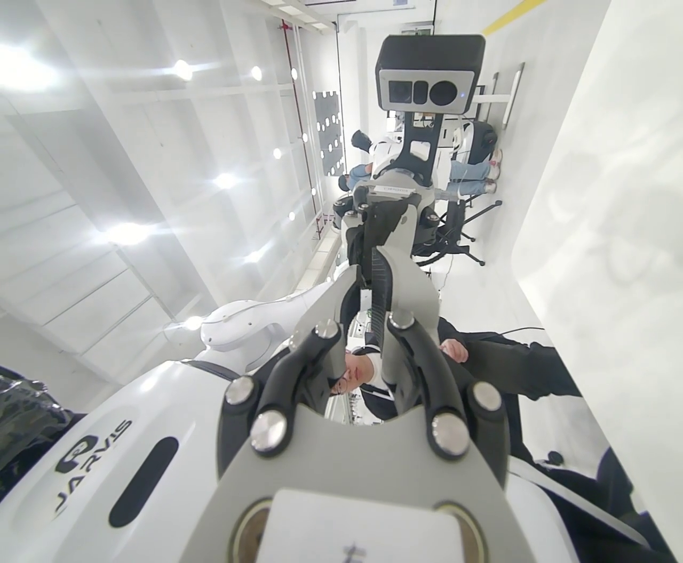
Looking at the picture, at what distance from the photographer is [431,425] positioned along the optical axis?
6.0cm

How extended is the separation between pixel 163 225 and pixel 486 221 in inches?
163.15

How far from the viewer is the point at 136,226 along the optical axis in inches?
123.62

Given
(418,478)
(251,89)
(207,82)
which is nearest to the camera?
(418,478)

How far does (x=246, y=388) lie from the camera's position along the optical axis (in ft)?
0.231

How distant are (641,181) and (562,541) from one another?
0.393m

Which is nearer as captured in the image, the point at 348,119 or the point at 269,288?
the point at 269,288

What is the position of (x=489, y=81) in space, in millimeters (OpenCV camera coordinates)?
(1479, -2122, 2770)

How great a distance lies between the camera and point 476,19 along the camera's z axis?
3.262 meters

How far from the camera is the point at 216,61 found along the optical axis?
3750mm

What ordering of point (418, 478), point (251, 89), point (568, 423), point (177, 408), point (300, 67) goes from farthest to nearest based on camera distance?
point (300, 67), point (251, 89), point (568, 423), point (177, 408), point (418, 478)

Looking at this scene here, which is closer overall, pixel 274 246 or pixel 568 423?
pixel 568 423

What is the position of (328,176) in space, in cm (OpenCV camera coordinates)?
(-88.4, -234.2, 637.3)

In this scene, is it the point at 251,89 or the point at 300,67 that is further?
the point at 300,67

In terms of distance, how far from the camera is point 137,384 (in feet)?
1.128

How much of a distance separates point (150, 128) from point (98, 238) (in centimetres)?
151.0

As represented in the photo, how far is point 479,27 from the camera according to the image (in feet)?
10.245

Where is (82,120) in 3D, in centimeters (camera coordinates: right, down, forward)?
(-298.0, -153.2, 252.7)

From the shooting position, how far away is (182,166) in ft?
11.191

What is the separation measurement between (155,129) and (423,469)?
14.507 feet

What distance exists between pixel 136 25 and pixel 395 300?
4799 mm

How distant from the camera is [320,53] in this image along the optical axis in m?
5.423

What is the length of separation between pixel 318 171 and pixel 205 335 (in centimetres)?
642.0
